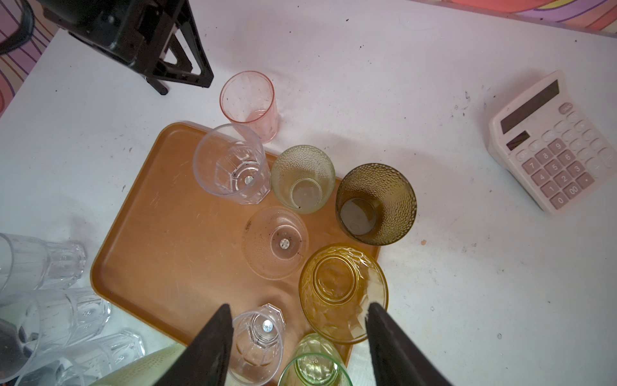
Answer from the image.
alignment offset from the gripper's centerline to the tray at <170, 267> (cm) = 18 left; 15 down
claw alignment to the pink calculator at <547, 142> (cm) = 33 right; 2 up
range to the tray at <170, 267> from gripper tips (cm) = 29
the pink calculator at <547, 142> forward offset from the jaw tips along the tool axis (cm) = 21
